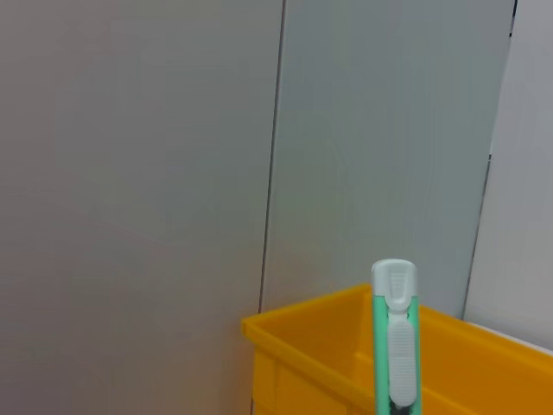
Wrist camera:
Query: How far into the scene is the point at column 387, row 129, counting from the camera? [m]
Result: 0.478
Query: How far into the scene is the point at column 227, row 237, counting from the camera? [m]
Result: 0.360
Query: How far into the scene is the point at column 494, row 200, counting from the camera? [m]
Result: 0.674
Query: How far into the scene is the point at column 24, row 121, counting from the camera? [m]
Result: 0.249
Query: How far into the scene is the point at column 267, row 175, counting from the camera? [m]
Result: 0.375
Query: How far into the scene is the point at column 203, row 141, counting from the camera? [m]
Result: 0.327
